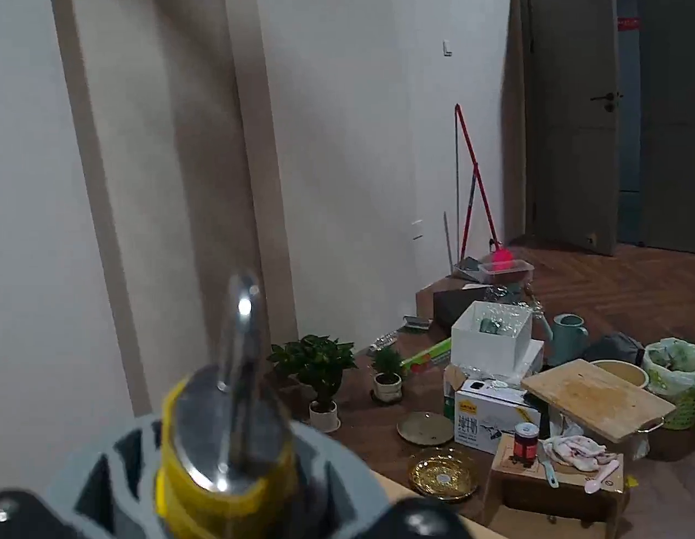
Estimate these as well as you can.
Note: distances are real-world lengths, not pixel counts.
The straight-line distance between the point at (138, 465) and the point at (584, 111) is 3.92 metres.
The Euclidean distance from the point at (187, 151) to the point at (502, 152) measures 2.50 metres.
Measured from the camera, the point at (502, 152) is 3.79 metres away.
